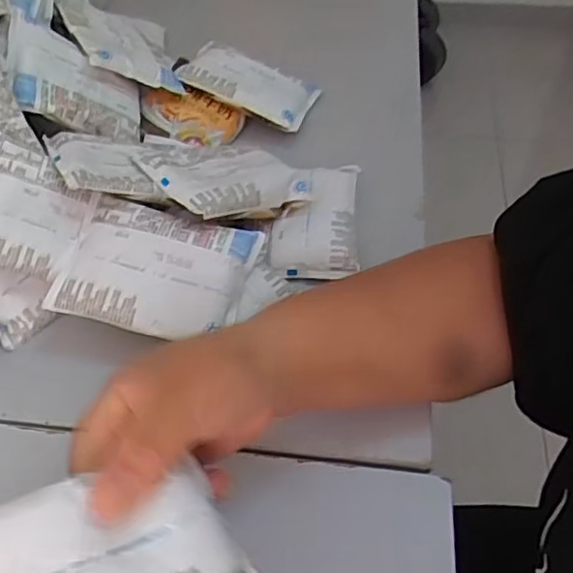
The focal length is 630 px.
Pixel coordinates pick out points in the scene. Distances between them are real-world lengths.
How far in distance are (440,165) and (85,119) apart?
150.1cm

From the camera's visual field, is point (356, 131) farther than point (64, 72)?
Yes

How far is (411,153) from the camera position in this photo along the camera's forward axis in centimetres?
113.0

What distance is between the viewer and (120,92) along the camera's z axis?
0.546 meters

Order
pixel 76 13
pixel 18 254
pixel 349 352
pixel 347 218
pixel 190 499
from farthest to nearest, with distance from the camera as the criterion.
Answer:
pixel 76 13 → pixel 347 218 → pixel 18 254 → pixel 349 352 → pixel 190 499

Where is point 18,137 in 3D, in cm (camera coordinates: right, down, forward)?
(-19.6, -10.9, 45.7)

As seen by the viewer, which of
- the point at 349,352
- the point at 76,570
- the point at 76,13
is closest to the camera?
the point at 76,570

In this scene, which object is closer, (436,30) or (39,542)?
(39,542)

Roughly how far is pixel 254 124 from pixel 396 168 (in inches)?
22.85

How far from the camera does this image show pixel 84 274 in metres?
0.432

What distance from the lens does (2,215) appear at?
1.414 ft

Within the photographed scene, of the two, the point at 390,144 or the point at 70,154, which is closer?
the point at 70,154

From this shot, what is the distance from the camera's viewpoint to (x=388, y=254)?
3.975 feet

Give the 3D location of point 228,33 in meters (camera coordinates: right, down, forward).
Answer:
(-0.093, -0.408, 1.015)

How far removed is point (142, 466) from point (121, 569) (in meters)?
0.040

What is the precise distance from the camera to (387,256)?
1212 mm

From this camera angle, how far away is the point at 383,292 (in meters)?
0.375

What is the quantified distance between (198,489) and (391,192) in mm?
944

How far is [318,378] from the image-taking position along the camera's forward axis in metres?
0.346

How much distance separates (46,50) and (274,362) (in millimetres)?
350

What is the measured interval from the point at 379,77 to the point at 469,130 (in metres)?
1.002

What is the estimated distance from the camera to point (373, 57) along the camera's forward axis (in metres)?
0.950

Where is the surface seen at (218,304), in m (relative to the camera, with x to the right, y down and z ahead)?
(-0.047, 0.012, 0.432)
